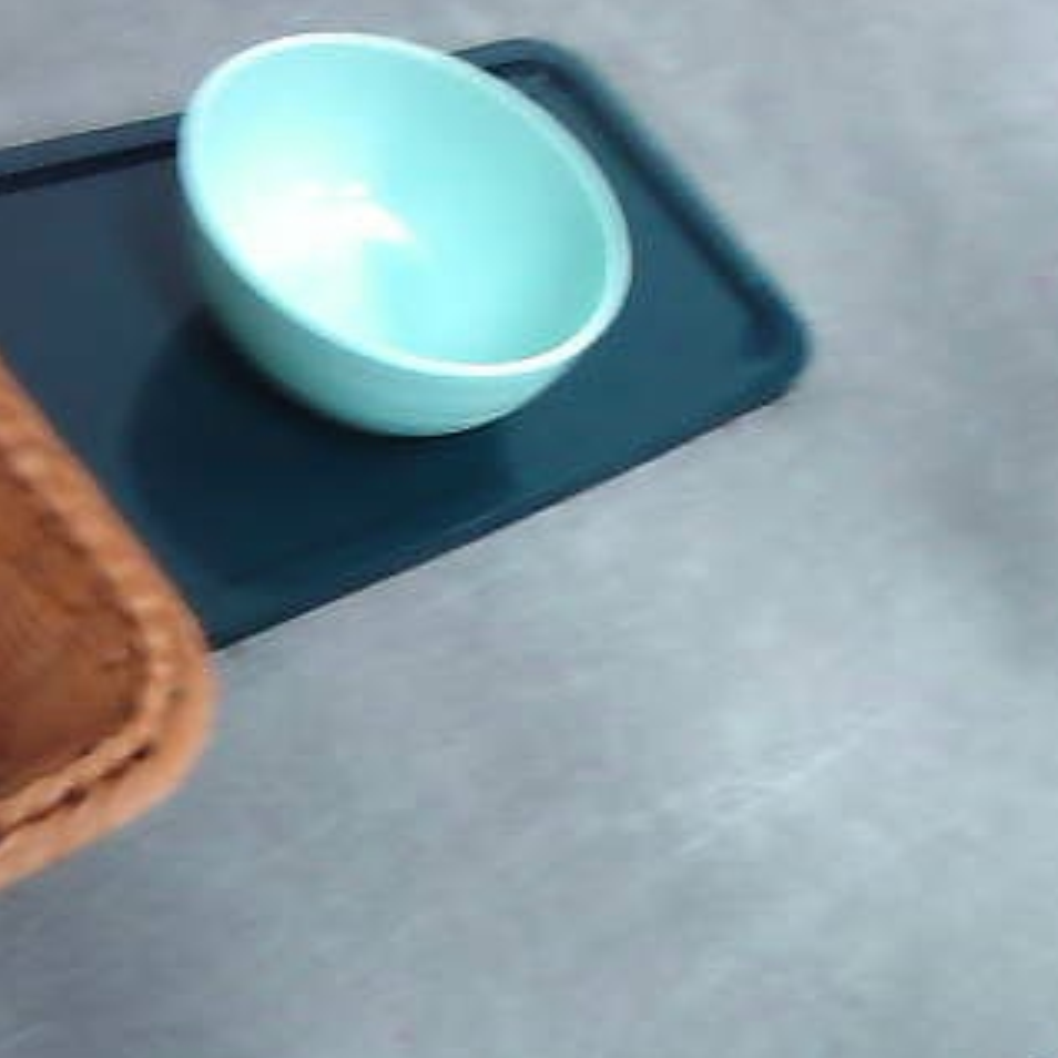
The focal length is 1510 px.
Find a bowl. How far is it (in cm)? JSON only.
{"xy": [404, 231], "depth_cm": 46.6}
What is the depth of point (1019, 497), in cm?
53.0
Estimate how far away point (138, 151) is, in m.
0.452
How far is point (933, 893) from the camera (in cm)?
43.3
